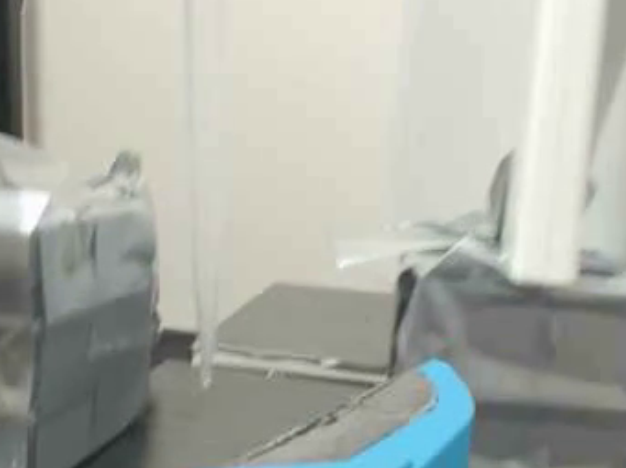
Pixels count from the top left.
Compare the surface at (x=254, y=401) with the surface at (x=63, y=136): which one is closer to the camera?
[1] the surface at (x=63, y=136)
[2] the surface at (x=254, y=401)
2
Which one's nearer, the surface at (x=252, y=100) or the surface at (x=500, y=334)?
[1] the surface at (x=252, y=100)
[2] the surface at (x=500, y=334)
2
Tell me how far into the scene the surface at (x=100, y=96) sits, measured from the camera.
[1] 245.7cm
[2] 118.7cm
2
